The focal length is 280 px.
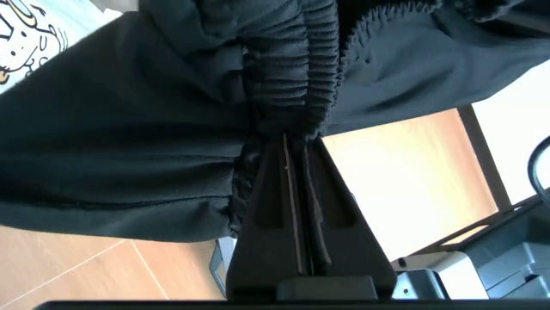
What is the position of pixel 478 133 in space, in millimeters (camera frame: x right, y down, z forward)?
(1035, -101, 1390)

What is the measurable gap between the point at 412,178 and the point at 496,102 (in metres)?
0.488

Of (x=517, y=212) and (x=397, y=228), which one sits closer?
(x=517, y=212)

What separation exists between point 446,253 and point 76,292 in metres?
1.417

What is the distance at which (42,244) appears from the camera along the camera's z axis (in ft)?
3.875

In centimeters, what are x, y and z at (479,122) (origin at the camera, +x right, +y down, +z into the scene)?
(101.6, -14.9, 135.3)

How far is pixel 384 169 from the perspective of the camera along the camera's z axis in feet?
4.591

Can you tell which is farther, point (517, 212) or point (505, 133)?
point (505, 133)

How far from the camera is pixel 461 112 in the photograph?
4.676ft

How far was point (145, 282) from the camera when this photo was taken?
4.006 feet

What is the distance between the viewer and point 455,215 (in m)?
1.446

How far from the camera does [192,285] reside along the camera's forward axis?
1244mm

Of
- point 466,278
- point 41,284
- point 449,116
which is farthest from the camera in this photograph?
point 449,116

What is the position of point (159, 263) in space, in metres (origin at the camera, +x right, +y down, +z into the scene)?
(-0.495, 0.484, 1.232)

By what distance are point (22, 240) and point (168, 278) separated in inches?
24.43

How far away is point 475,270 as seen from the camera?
381mm

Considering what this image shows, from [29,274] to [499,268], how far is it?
5.200 feet

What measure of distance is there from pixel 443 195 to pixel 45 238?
1.878 metres

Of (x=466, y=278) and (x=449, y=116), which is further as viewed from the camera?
(x=449, y=116)

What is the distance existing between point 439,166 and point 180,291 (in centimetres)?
140.2

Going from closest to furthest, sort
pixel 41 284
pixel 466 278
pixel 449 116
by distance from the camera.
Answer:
pixel 466 278 → pixel 41 284 → pixel 449 116

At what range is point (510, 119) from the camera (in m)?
1.203

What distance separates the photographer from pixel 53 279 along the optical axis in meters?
1.178
